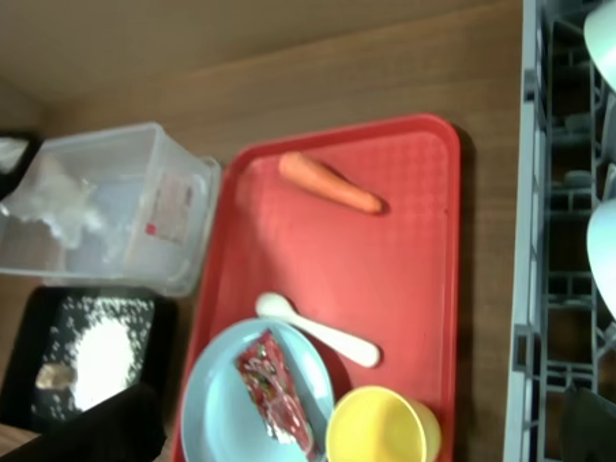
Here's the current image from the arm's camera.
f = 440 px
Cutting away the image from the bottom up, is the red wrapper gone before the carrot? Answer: Yes.
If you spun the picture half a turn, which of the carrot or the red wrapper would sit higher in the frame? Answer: The red wrapper.
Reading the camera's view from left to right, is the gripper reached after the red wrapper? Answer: Yes.
